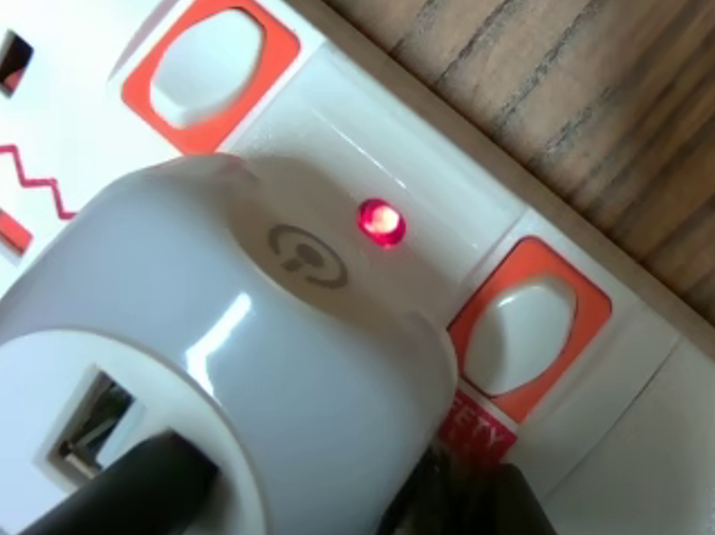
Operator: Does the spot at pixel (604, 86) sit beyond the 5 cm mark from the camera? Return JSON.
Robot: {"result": true}
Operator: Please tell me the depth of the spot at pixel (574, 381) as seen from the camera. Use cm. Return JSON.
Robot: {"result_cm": 9.2}
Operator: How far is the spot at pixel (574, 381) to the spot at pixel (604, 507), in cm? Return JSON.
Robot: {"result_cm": 1.8}
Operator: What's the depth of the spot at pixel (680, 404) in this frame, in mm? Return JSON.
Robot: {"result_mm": 89}
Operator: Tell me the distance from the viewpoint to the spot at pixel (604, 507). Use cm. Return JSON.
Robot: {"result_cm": 9.4}
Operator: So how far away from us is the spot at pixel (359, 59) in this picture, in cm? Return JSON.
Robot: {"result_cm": 9.8}
